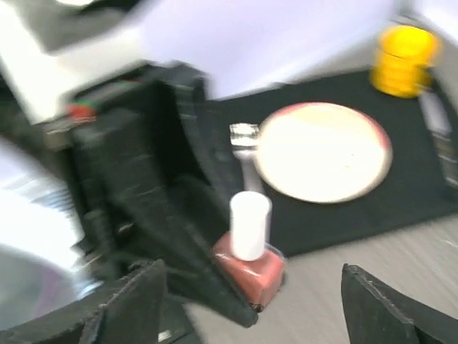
How broad is the white cap? Reply in plain English.
Answer:
Maybe 1.7 cm.
Tell me how far into the scene the small polish bottle sits, measured from the camera. Reply in plain English.
Answer:
18.0 cm, roughly.
how far is it the small polish bottle @ (255, 266) to the white cap @ (249, 206)
Reply in plain English.
Answer:
About 3.5 cm.
i need the depth for the white cap
Reply in plain English.
Answer:
Maybe 15.8 cm.
